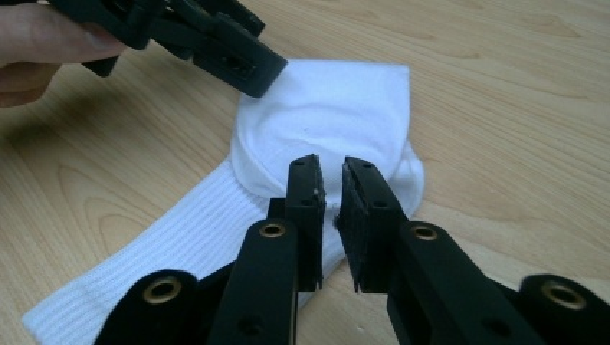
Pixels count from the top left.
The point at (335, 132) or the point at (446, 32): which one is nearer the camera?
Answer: point at (335, 132)
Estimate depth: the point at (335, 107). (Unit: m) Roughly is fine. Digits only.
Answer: 0.14
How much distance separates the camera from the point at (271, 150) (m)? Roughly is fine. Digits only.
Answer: 0.13
